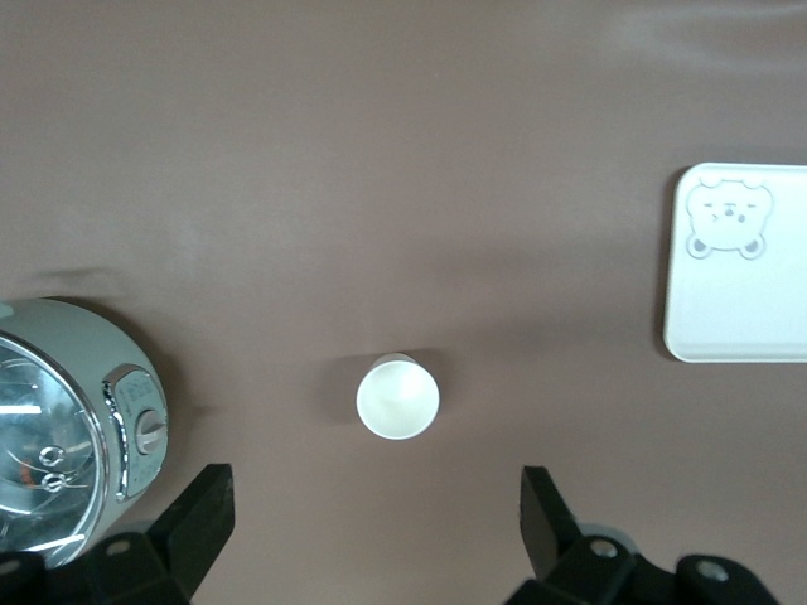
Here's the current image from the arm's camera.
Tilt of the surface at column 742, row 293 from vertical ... 90 deg
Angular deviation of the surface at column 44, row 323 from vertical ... 5 deg
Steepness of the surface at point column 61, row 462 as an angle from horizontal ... 10 deg
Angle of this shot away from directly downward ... 7 deg
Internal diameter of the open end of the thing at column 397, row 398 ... 0.069 metres
